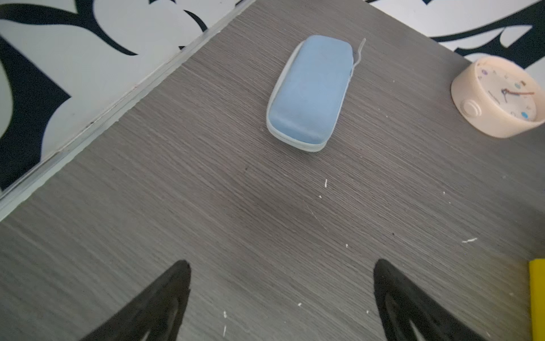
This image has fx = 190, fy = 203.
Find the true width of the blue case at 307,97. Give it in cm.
8.1

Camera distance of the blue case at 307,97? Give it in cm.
21.8

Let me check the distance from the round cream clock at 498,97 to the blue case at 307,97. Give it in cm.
30.2

